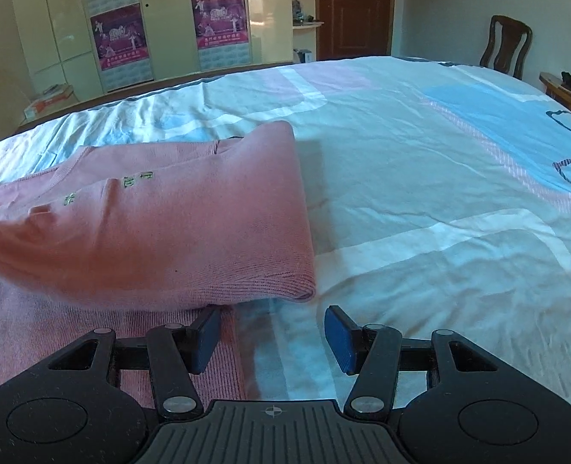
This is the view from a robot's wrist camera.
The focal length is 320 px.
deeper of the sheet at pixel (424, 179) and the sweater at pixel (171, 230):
The sheet
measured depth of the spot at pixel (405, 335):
16.1 centimetres
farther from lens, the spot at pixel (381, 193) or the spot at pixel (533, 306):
The spot at pixel (381, 193)
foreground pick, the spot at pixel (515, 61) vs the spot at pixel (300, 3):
The spot at pixel (515, 61)
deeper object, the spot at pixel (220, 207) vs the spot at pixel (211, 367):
The spot at pixel (220, 207)
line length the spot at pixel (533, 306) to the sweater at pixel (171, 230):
23.5 centimetres
